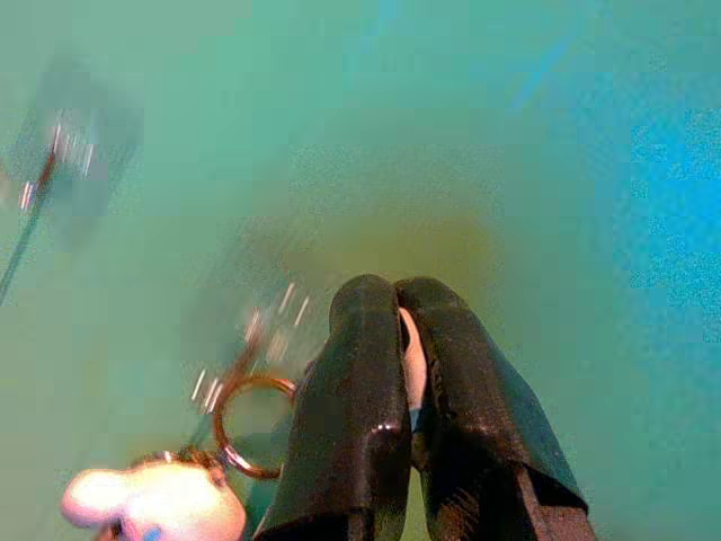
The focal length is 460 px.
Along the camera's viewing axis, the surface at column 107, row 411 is 158 mm out.
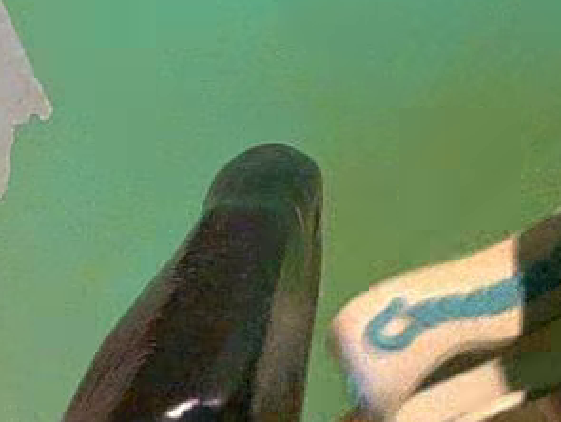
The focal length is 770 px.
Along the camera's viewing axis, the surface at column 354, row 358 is 98 mm out.
